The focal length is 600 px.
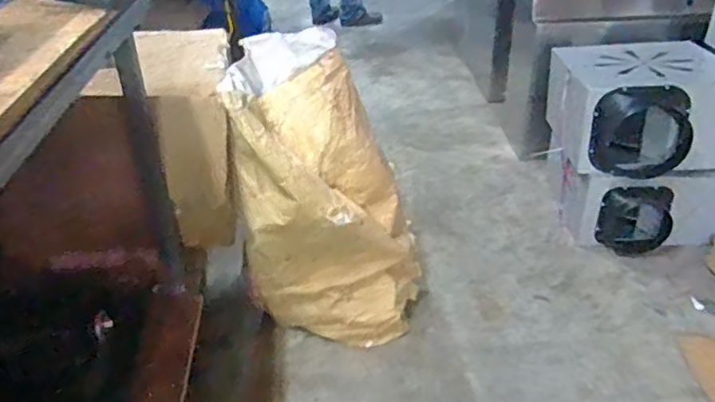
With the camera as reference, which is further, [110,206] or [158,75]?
[158,75]

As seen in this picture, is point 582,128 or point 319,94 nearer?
point 319,94

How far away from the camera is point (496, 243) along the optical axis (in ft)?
5.501

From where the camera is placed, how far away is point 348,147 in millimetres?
1263

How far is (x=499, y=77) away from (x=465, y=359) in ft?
4.617

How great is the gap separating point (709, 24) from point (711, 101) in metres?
0.439

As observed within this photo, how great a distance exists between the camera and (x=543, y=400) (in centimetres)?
119.4

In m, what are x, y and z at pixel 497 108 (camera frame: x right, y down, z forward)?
(0.540, -0.355, 2.310)

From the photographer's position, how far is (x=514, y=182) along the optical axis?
1.929m

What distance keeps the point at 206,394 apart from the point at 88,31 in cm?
82.4

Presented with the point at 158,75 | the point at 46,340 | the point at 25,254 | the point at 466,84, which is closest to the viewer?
the point at 46,340

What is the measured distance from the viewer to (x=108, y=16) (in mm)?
728

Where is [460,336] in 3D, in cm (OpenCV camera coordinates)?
(23.9, 31.2, 138.4)

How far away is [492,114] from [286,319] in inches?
53.18

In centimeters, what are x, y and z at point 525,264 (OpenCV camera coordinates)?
(45.8, 17.3, 163.4)

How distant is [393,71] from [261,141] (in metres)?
1.961

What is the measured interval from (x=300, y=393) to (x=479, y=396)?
0.361 m

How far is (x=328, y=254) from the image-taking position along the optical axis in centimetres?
126.1

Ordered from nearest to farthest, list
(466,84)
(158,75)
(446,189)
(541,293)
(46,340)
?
(46,340) → (158,75) → (541,293) → (446,189) → (466,84)

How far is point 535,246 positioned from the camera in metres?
1.697

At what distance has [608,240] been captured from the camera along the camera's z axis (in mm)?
1592

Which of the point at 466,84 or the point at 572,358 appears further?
the point at 466,84

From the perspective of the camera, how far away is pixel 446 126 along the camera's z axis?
2.305 m
